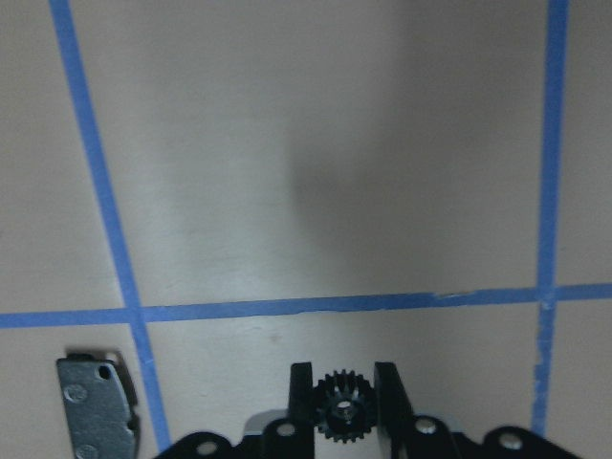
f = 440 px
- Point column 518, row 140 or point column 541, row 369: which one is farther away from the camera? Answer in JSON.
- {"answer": "point column 541, row 369"}
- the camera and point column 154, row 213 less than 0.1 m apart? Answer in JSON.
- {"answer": false}
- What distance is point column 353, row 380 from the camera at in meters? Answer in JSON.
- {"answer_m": 0.155}
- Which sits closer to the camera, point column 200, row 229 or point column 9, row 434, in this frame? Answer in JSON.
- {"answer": "point column 200, row 229"}
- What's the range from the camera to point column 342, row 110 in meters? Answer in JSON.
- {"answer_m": 0.229}
